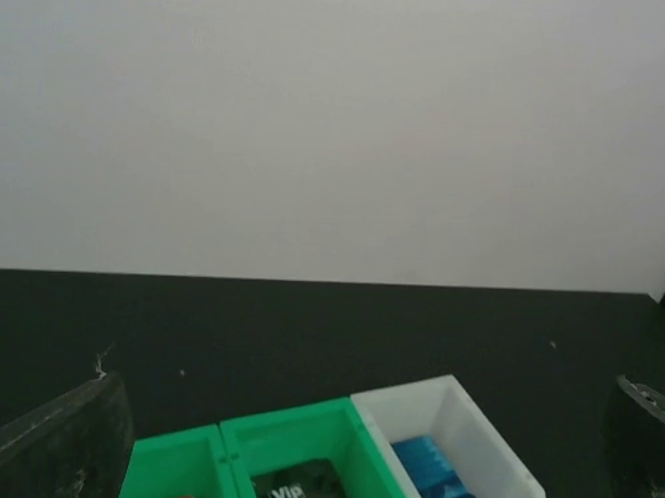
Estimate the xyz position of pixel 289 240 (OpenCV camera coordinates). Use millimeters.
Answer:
(-60, -13, 757)

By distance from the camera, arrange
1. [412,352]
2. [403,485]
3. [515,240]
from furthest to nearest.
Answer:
[515,240], [412,352], [403,485]

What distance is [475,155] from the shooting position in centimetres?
74.0

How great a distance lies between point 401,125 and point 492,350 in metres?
0.33

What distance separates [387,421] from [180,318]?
0.965ft

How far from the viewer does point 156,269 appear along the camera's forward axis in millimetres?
742

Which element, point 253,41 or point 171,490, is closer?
point 171,490

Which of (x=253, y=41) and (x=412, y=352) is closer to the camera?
(x=253, y=41)

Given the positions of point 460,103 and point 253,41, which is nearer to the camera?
point 253,41

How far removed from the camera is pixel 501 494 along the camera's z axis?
1.526 feet

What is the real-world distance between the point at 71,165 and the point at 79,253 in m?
0.12

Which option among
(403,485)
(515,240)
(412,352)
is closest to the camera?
(403,485)

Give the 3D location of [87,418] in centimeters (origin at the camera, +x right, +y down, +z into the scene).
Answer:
(-3.8, 2.7, 8.5)

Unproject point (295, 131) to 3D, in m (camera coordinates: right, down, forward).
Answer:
(-0.047, -0.152, 0.672)

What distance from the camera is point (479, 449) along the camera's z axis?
49.0cm

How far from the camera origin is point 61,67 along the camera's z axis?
22.98 inches

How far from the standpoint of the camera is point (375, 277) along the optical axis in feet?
2.70

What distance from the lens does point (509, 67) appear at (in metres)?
0.68

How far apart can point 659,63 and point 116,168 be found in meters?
0.76

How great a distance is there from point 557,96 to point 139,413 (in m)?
0.66

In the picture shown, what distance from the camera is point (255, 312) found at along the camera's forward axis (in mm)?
700

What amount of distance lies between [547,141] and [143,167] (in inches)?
22.12

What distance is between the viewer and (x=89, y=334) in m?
0.61
